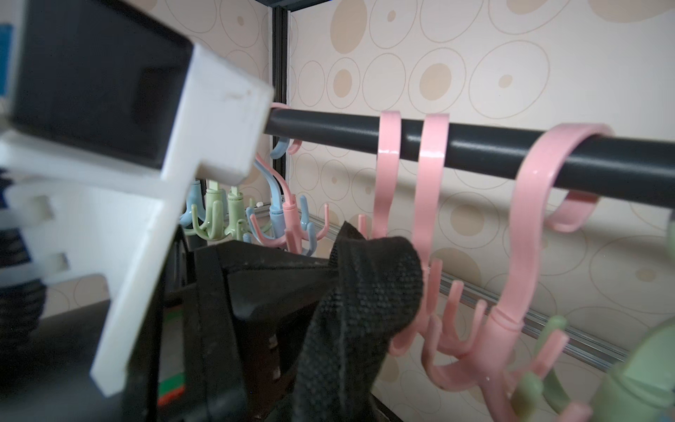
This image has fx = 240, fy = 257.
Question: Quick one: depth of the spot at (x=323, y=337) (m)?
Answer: Roughly 0.061 meters.

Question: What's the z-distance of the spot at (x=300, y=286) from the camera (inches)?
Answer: Looks like 4.0 inches.

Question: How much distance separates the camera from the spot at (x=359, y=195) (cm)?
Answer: Somewhere near 59.7 centimeters.

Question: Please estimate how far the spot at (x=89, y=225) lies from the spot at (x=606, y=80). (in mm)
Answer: Around 511 millimeters.

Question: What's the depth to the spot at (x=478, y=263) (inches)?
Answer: Close to 17.8 inches.

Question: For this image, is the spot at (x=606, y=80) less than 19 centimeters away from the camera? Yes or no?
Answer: no

